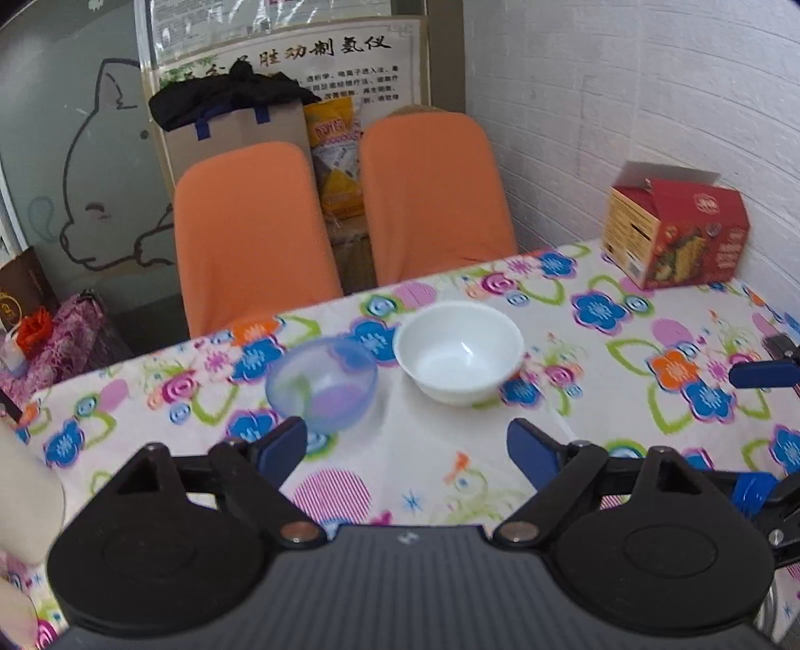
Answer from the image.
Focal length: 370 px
Question: Where would you grab the box at (675,233), its left or right side, to pull it in toward the middle of the image?
Answer: Left

Question: Which side should I shove the box at (675,233) from, right or left, so it slides out of the frame across the closer side edge?
Answer: Left

